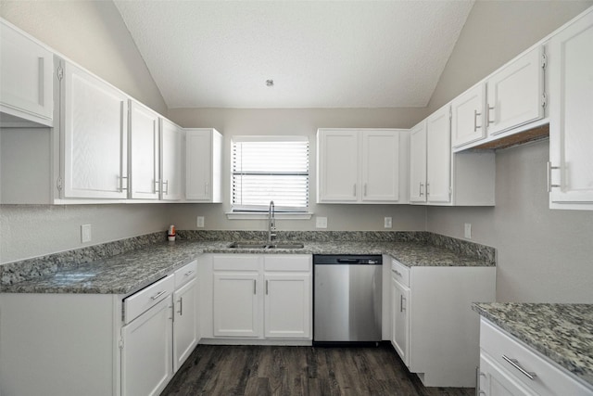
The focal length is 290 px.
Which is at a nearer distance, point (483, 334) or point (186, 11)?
point (483, 334)

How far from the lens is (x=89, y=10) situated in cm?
215

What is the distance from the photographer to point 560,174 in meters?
1.21

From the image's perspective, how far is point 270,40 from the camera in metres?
2.68

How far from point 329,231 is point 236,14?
2357 mm

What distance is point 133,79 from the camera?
2697mm

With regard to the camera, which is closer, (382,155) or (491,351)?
(491,351)

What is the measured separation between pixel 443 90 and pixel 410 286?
80.8 inches

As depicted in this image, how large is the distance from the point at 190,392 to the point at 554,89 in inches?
112

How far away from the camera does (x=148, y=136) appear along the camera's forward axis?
2.37 meters

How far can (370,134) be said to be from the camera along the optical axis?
3031mm

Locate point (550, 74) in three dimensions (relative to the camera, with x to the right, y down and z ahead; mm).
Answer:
(1151, -557, 1294)

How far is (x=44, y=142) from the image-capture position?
1488mm

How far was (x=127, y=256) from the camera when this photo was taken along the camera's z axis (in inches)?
93.1

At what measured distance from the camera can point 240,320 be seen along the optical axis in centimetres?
271

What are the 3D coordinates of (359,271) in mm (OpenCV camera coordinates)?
(586, 686, 2680)

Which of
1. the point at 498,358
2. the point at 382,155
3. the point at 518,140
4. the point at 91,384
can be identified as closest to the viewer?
the point at 498,358

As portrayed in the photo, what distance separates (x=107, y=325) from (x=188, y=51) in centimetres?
246

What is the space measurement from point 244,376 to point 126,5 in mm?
3259

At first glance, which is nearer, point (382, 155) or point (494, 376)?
point (494, 376)

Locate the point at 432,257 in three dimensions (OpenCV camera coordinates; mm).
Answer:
(1129, 493, 2379)

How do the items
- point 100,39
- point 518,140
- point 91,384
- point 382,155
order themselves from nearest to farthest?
point 91,384 → point 518,140 → point 100,39 → point 382,155

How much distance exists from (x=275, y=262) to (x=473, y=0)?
2.84 m
